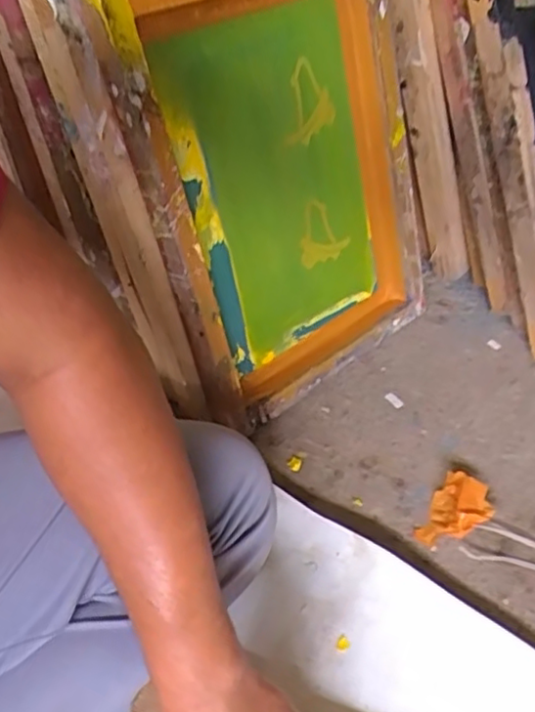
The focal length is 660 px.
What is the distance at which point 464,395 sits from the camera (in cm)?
81.9

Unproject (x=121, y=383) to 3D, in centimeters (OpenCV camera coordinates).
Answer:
(-8.7, 1.7, 39.4)

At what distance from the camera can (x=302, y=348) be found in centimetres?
79.7

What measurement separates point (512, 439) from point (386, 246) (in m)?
0.290

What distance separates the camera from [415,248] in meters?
0.847

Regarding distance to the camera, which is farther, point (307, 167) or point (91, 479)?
point (307, 167)

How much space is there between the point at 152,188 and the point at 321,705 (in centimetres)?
47.1

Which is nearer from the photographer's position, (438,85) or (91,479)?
(91,479)

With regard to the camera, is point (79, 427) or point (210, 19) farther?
point (210, 19)

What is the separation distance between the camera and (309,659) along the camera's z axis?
0.570 meters

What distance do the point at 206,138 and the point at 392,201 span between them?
0.268m

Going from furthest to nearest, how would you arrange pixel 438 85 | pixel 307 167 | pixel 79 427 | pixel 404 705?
1. pixel 438 85
2. pixel 307 167
3. pixel 404 705
4. pixel 79 427

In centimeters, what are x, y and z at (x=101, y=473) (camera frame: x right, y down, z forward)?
(-10.0, 7.1, 39.4)

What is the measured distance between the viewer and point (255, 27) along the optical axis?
0.657 metres

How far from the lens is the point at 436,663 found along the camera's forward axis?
56.3cm

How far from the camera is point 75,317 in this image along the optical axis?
0.377 meters

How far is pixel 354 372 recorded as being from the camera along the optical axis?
829 millimetres

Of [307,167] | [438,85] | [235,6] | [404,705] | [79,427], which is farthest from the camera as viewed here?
[438,85]

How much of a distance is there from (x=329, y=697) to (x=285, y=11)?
648mm

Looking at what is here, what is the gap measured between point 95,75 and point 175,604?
435mm

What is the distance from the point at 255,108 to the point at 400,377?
0.368 meters

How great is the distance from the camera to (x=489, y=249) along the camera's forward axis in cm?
87.1

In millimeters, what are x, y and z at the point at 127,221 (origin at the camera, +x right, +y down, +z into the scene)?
(-133, -128, 630)
